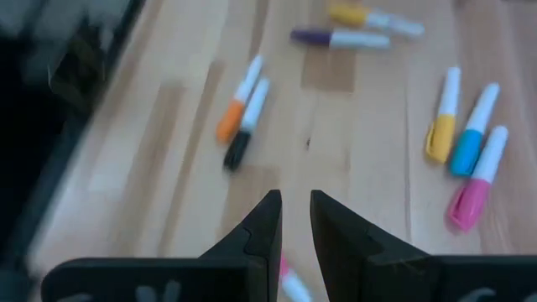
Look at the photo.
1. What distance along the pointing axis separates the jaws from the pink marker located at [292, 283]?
3.8 cm
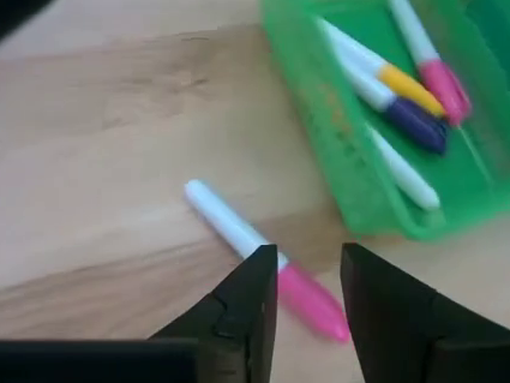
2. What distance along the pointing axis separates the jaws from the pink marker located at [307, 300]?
3.5 cm
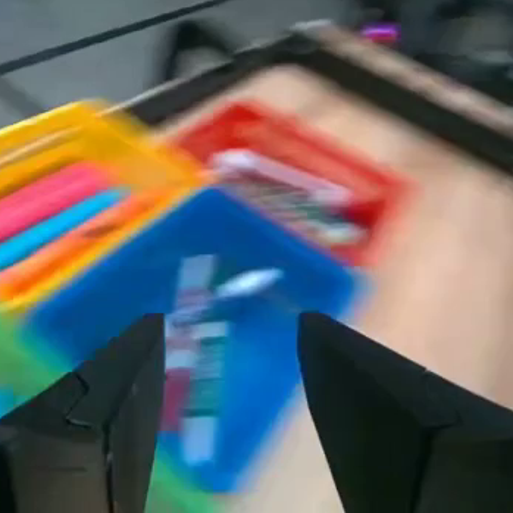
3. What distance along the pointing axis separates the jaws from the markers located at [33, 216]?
18.8 cm
